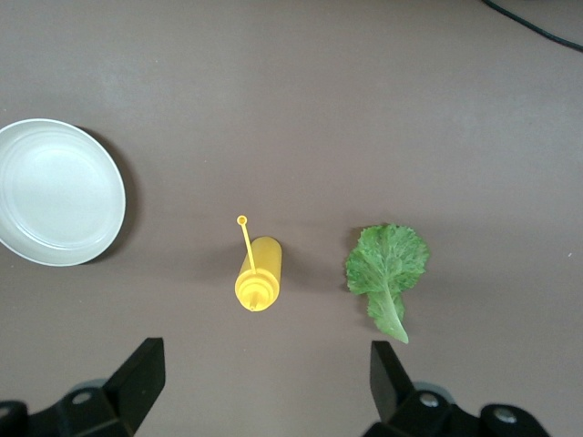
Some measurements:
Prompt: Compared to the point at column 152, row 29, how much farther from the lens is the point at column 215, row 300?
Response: 8.0 centimetres

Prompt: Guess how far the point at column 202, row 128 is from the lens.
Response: 47.5 centimetres

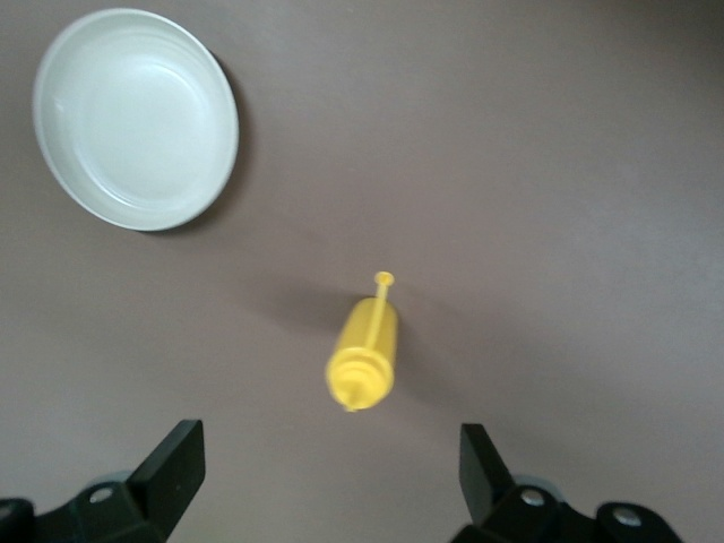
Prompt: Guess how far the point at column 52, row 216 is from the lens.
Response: 46.7 centimetres

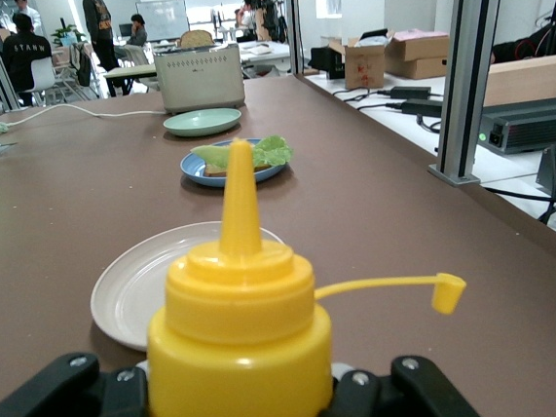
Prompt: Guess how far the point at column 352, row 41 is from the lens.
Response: 130.3 centimetres

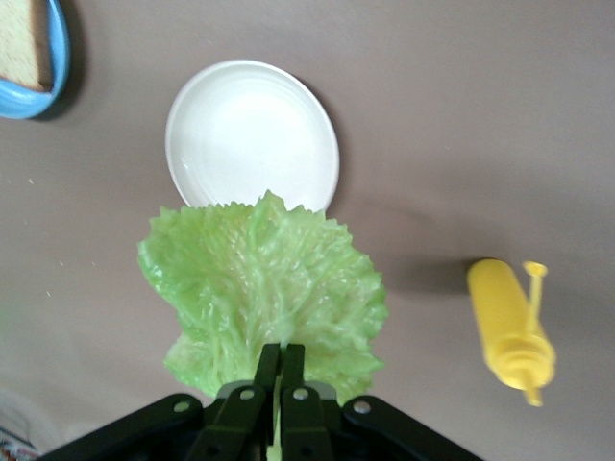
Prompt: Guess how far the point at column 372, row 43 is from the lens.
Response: 35.5 centimetres

